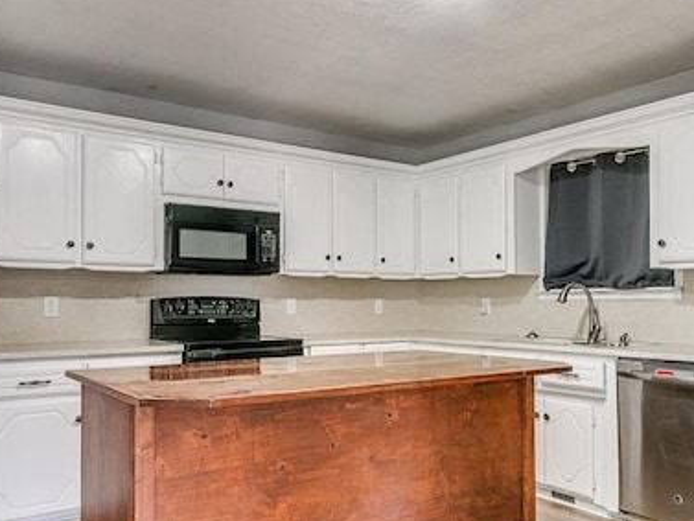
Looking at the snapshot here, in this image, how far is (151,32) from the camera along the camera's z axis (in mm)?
3369

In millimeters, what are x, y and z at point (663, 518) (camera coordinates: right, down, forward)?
(1600, 1302, 3265)

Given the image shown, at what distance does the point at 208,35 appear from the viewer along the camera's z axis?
11.2 feet

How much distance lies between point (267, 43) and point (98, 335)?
210 cm

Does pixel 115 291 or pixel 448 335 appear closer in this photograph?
pixel 115 291

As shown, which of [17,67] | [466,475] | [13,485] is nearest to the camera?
[466,475]

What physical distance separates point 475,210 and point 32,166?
2.95 metres

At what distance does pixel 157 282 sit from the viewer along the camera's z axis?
4421 mm

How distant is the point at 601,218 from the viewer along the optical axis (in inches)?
168

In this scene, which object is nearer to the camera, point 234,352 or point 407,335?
point 234,352

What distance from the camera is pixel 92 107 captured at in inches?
169

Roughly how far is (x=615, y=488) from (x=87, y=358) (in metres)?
2.92

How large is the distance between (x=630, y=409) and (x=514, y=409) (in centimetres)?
117

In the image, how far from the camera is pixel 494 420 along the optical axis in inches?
99.2

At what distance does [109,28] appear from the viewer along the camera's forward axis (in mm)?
3325

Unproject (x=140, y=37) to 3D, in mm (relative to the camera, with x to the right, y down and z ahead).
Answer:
(-1057, -1142, 3438)

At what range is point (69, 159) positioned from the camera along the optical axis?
383 cm

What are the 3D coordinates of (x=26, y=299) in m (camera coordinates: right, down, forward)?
(-1.91, 0.23, 3.96)

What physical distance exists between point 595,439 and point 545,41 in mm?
2159

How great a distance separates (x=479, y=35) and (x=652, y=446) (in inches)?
89.5

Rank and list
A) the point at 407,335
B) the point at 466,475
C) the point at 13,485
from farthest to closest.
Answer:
the point at 407,335
the point at 13,485
the point at 466,475

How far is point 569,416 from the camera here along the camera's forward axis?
12.3 feet
